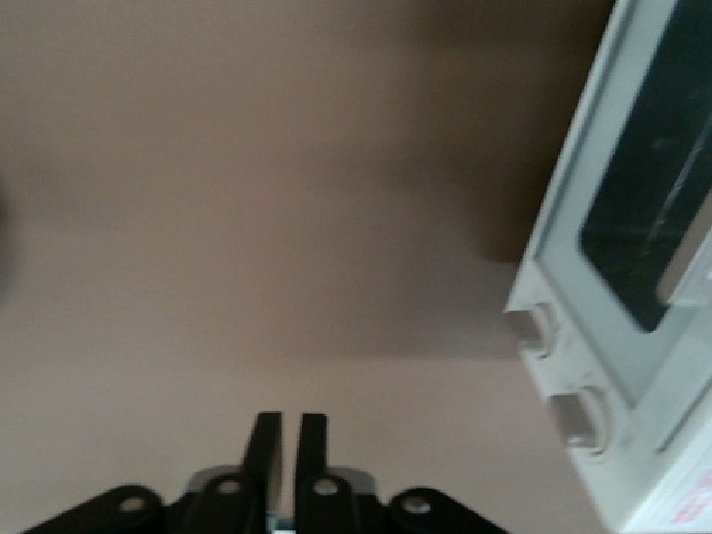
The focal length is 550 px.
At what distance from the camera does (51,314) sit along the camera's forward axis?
0.412 metres

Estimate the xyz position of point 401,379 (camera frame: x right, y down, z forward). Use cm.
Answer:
(4.1, 10.4, 51.0)

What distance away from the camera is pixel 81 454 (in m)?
0.515

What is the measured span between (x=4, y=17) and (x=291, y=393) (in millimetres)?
360

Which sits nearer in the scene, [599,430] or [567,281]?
[599,430]

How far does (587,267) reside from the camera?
32.9 centimetres

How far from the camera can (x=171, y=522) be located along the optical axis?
4.05 inches

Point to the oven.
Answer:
[666, 262]

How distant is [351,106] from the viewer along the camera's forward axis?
1.140 feet

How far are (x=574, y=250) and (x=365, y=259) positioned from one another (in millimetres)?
151

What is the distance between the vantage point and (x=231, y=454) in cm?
54.4

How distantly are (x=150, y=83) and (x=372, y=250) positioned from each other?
0.195m

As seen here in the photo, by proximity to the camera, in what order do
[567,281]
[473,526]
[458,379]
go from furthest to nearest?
1. [458,379]
2. [567,281]
3. [473,526]

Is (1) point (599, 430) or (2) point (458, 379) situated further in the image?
(2) point (458, 379)

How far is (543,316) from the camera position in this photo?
372 mm

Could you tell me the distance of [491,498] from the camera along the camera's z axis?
0.655 m

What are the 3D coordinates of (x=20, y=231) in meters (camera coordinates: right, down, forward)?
(-0.234, -0.025, 0.366)

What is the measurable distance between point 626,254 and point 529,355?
0.107m
